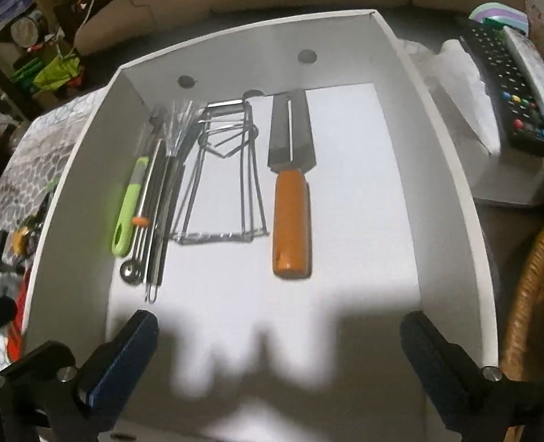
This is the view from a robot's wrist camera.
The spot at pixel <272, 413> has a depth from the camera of 19.4 centimeters.
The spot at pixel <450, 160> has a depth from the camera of 14.5 centimeters.
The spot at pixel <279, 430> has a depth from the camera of 18.6 centimeters.
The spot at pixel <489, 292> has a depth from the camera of 11.0 centimeters.
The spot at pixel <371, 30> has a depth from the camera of 24.5 centimeters.
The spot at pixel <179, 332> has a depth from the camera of 23.7 centimeters.
